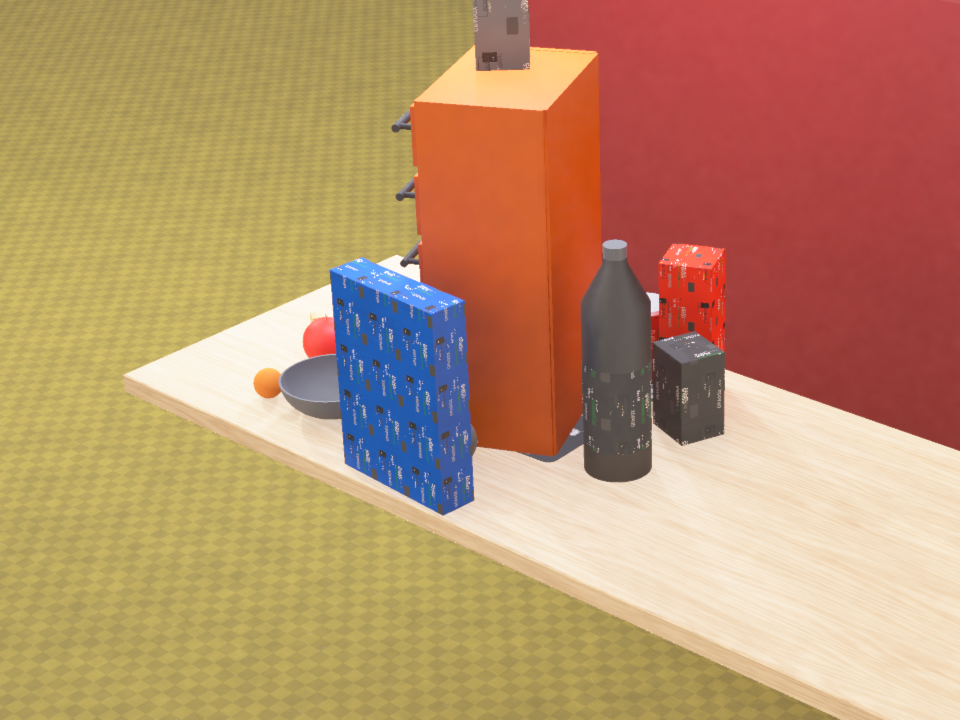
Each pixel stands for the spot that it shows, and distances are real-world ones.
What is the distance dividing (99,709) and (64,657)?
6.96 inches

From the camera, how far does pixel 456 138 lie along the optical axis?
8.615 feet

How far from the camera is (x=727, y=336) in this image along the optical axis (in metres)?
3.421

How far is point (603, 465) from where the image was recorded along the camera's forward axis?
8.883ft

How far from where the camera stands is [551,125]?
8.533ft

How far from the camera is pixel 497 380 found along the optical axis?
9.048 ft

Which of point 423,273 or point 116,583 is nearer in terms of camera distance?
point 423,273

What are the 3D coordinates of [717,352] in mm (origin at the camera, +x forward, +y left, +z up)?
(2763, -308, 10)

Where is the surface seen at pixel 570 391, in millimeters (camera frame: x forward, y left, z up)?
(2815, -120, -42)

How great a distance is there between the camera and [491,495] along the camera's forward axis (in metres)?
2.697

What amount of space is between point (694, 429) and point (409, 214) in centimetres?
262.8

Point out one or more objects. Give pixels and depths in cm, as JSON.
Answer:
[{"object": "ball", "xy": [267, 383], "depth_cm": 294.1}]

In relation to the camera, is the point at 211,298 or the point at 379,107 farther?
the point at 379,107

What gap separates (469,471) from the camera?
2.662m

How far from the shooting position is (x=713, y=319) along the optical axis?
2.837 meters

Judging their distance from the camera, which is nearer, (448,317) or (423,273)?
(448,317)

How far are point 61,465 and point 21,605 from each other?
514mm

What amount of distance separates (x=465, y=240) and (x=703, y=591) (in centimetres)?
54.5
